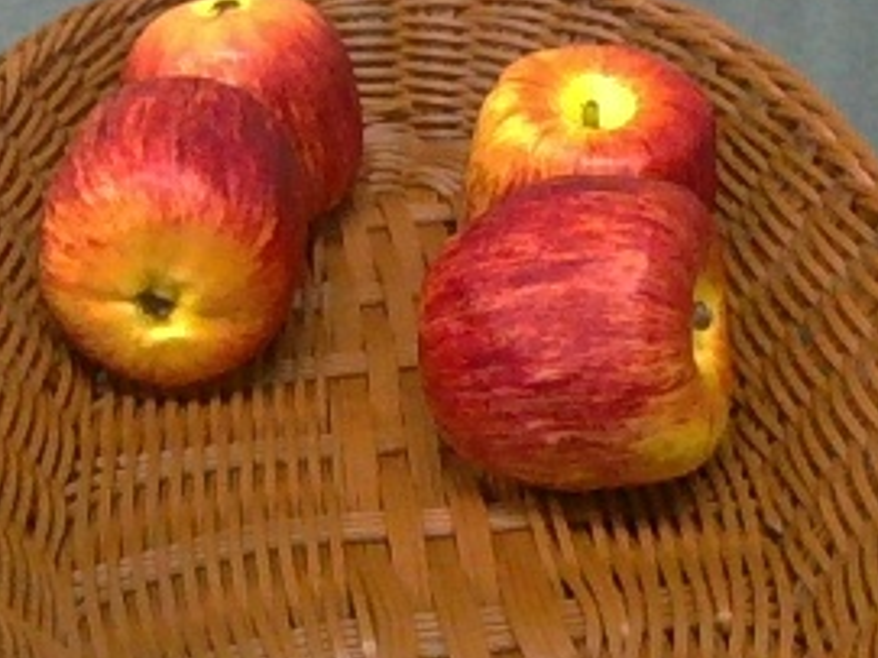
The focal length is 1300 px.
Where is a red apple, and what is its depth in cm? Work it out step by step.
Position in the image: (257, 37)
Edges: (172, 6), (362, 152)
Size in pixels = sqrt((362 - 172)^2 + (152 - 6)^2) = 240 px
True size ≈ 6.9 cm
Depth = focal length * true size / size in pixels = 1300 * 6.9 / 240 = 37.4 cm
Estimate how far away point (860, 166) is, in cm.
32.0
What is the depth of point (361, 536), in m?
0.28
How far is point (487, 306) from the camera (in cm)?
26.3
